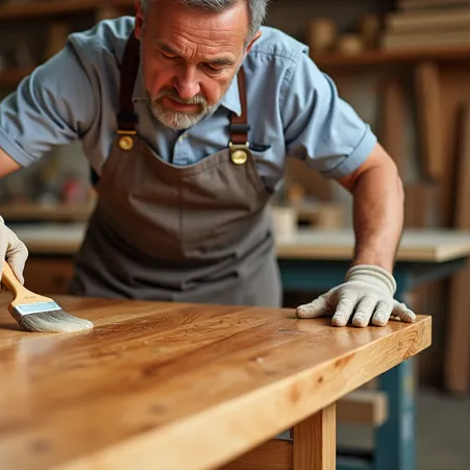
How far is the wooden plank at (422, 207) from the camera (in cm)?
480.1
